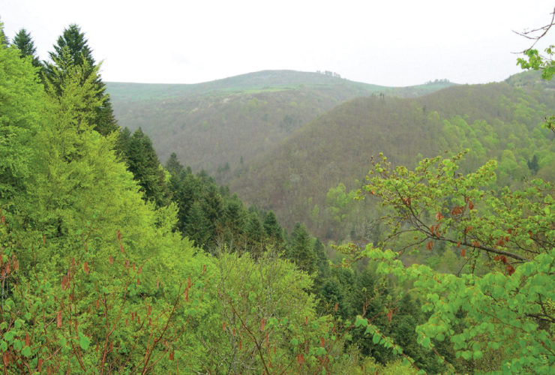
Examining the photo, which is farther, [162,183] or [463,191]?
[162,183]

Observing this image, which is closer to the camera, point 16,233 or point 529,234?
point 529,234

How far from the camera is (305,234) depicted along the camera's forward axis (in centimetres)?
3366

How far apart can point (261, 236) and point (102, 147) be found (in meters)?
22.6

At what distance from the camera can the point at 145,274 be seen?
15.2 metres

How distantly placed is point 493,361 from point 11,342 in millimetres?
21393

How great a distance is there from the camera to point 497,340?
4.54 meters

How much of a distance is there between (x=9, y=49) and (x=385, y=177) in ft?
56.2

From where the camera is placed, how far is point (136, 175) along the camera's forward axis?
24.1 m

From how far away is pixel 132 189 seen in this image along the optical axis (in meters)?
18.1

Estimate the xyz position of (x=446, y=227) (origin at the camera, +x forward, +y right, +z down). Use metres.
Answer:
(5.88, 3.33, 0.79)

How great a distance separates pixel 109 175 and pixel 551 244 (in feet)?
50.6

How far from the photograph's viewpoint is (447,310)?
392cm

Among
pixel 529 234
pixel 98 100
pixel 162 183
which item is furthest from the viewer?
pixel 162 183

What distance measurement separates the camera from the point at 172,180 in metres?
40.2

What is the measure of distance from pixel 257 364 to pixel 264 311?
3948 mm

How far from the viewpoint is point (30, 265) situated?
36.0ft

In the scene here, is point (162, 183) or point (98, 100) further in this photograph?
point (162, 183)

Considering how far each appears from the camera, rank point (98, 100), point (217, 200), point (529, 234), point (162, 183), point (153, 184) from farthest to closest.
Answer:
point (217, 200) > point (162, 183) > point (153, 184) > point (98, 100) > point (529, 234)

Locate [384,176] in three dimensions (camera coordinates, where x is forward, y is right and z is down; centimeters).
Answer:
(697, 250, -25)

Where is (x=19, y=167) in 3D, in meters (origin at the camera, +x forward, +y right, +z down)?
(11.93, -10.33, -0.79)

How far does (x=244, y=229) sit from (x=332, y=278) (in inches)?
486

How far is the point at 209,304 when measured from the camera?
48.7 feet
